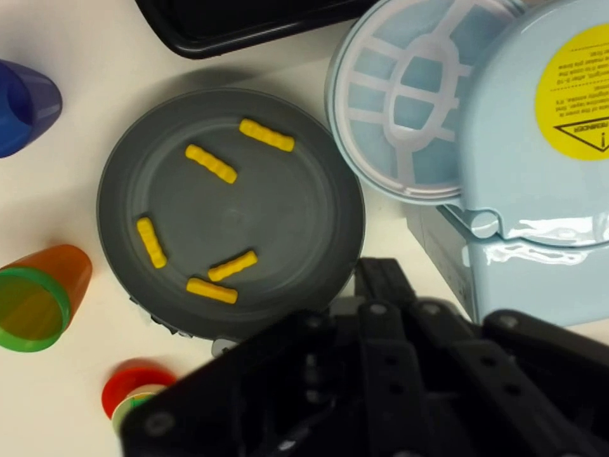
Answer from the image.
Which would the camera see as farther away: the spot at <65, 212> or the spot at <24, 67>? The spot at <65, 212>.
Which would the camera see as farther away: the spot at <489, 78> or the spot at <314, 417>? The spot at <489, 78>.
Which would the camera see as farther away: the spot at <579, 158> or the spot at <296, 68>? The spot at <296, 68>.
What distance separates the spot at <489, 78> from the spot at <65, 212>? 41.2 centimetres.
